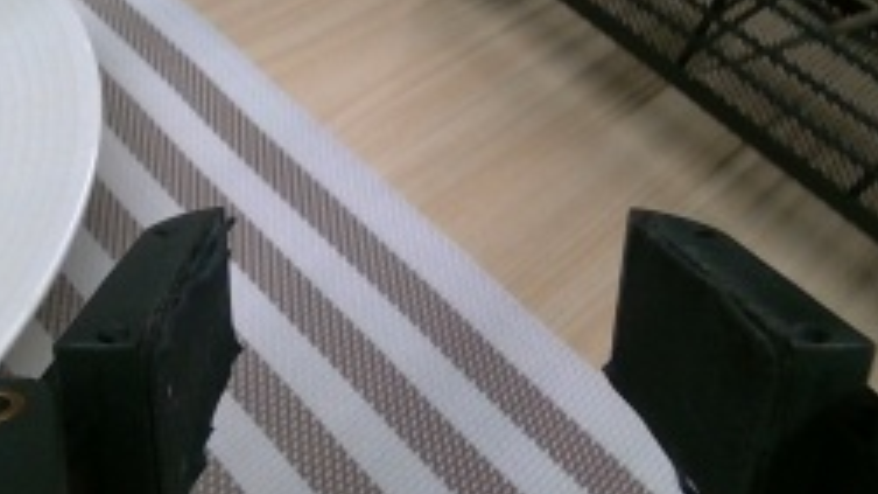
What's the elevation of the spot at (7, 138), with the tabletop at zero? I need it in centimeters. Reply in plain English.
Its height is 2.9 centimetres.

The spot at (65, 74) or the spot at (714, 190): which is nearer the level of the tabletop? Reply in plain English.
The spot at (714, 190) is lower.

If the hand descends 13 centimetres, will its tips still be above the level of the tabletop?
No.

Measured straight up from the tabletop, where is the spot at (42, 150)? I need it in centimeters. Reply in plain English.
It's 3.2 centimetres up.

